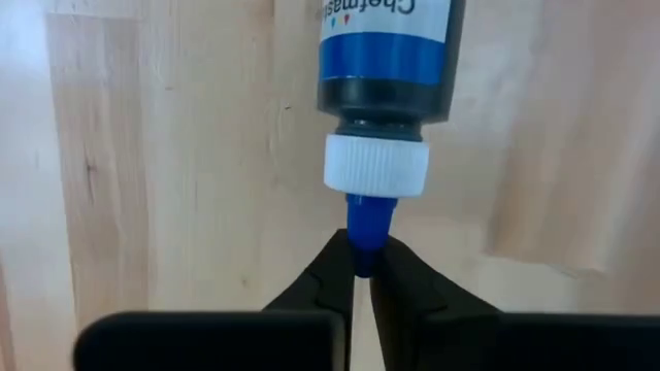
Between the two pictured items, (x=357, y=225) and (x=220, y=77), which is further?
(x=220, y=77)

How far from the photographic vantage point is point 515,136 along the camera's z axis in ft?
0.381

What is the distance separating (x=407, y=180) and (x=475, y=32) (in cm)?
6.4

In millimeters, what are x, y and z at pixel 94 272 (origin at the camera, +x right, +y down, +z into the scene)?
(-110, 40, 154)

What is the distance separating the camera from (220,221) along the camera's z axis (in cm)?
13.9

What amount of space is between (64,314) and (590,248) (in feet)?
0.766

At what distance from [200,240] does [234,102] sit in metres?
0.060

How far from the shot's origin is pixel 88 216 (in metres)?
0.147

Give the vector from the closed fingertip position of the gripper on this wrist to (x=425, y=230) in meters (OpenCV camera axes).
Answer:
(0.026, -0.002, 0.019)

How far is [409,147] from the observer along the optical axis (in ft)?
0.265

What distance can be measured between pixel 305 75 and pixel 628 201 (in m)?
0.123

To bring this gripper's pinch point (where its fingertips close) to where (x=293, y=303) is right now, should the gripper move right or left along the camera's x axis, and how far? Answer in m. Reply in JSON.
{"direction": "left", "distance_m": 0.017}

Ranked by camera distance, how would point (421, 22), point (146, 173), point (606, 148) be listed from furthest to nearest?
point (146, 173)
point (606, 148)
point (421, 22)

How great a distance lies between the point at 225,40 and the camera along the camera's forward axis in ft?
0.398

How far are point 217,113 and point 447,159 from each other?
0.088 m

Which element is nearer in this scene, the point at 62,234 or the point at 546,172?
the point at 546,172

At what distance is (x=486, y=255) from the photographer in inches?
5.02

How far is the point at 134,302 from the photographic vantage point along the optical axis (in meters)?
0.155

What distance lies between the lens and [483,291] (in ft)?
0.431

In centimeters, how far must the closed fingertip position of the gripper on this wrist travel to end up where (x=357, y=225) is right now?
2.2

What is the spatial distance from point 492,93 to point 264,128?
82 mm

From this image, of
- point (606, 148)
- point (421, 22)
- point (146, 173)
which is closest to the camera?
point (421, 22)

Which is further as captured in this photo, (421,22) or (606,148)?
(606,148)

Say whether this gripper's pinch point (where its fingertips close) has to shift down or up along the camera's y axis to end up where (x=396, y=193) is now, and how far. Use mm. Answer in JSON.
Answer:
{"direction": "up", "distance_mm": 17}

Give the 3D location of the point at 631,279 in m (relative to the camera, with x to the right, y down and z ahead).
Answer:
(0.112, 0.034, 0.123)

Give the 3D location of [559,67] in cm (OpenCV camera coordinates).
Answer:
(7.6, -4.0, 10.9)

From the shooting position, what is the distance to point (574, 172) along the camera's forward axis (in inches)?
4.58
